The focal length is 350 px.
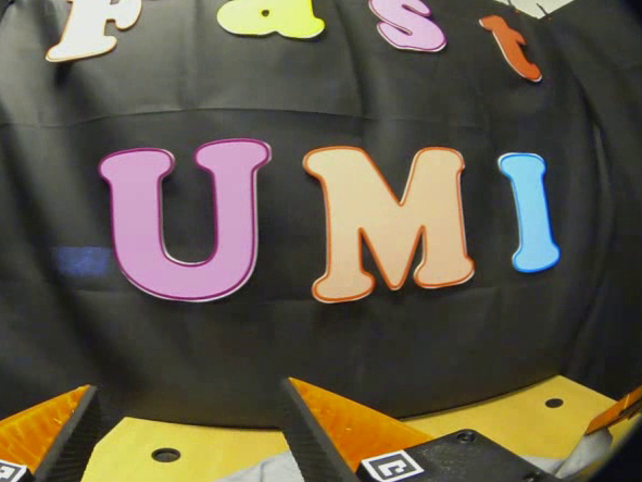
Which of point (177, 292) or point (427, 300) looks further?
point (427, 300)

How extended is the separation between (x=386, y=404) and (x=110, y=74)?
35.69 inches

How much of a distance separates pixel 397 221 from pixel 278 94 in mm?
328

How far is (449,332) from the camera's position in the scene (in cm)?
61.6

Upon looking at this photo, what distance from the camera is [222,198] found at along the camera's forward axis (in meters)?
0.531

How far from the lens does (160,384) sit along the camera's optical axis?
54.6 cm

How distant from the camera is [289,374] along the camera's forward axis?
22.88 inches

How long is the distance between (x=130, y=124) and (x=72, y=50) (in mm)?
285

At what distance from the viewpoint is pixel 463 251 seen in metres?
0.630

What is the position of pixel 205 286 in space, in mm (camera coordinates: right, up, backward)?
(-186, -87, -543)

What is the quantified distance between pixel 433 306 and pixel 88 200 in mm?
662

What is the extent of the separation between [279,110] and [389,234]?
30.8 cm

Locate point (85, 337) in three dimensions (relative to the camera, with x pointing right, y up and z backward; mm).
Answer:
(-412, -212, -503)

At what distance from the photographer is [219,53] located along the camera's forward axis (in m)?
0.566

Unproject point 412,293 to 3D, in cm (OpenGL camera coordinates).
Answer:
(17.0, -10.2, -60.9)

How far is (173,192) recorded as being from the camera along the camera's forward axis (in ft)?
1.755

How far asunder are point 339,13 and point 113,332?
0.886 m

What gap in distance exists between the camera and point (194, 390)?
56.0 centimetres

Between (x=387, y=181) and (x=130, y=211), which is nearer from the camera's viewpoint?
(x=130, y=211)

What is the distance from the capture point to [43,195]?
0.476 metres

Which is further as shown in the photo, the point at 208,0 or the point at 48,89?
the point at 208,0
